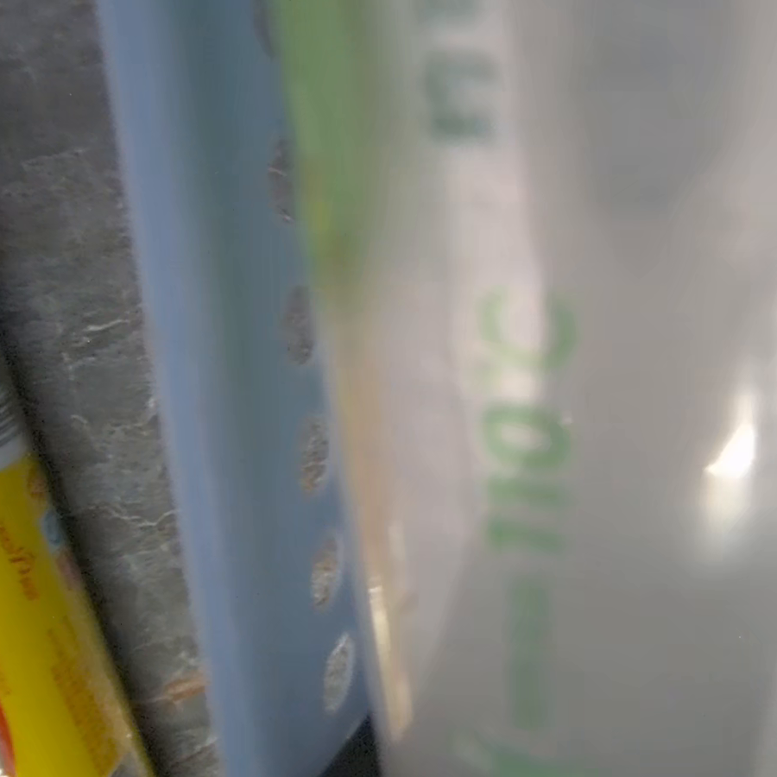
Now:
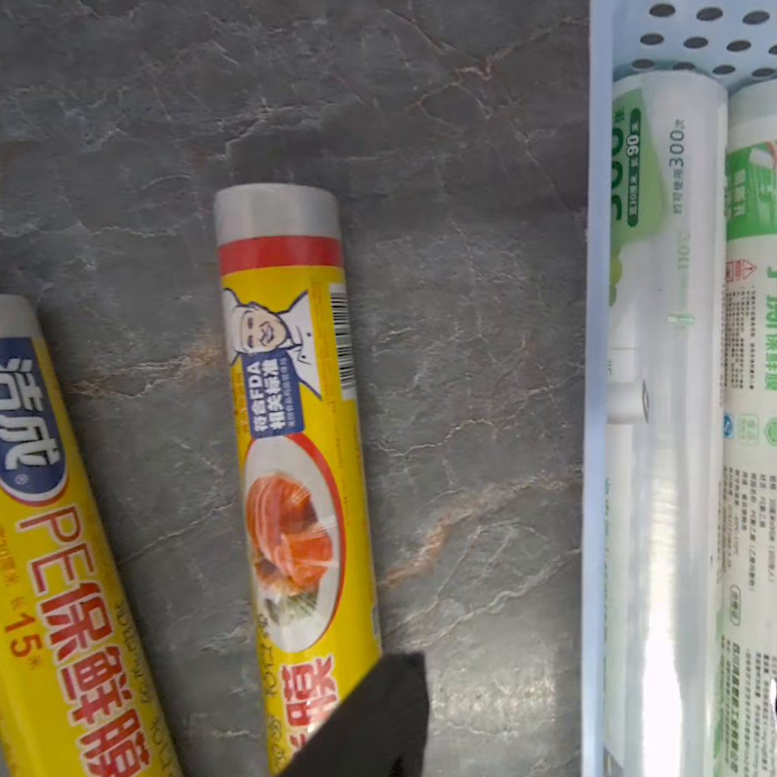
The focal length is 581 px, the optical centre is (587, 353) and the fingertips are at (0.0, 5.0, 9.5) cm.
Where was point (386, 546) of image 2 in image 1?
[153, 653]
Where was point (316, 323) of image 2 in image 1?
out of view
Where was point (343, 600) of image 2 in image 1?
out of view
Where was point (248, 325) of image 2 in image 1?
out of view
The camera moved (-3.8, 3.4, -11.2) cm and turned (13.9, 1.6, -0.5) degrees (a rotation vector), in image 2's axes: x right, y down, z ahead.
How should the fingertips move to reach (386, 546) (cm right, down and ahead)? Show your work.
In image 1: (153, 653)
Lens distortion: small
Corrected for the turn = (153, 653) rotated by (-13.9, -1.6, 0.5) degrees = (40, 868)
Parallax in x = 40 - 386 = -346 px
Pixels from centre = 40 - 587 = -547 px
Depth = (focal length * move right - pixels from centre * move ahead) / parallax = (581 * (-3.8) - (-547) * (-11.2)) / (-346) = (-2207.8 - 6126.4) / (-346) = -8334.2 / (-346) = 24.1 cm
Right of the camera: about -8.3 cm
Down from the camera: about 7.5 cm
Offset = (right, down, depth) - fingertips = (-8.3, 7.5, 24.1) - (0.0, 5.0, 9.5) = (-8.3, 2.5, 14.6) cm
Is that point where the fingertips would close? no
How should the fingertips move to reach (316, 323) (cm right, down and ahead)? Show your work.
In image 1: out of view, so can't triangulate
Estimated depth: about 20.3 cm
Right of the camera = (x - centre x) * depth / focal length = (316 - 587) * 20.3 / 581 = -9.5 cm
Down from the camera = (y - centre y) * depth / focal length = (323 - 353) * 20.3 / 581 = -1.0 cm
Offset = (right, down, depth) - fingertips = (-9.5, -1.0, 20.3) - (0.0, 5.0, 9.5) = (-9.5, -6.0, 10.8) cm
Is that point where the fingertips would close? no
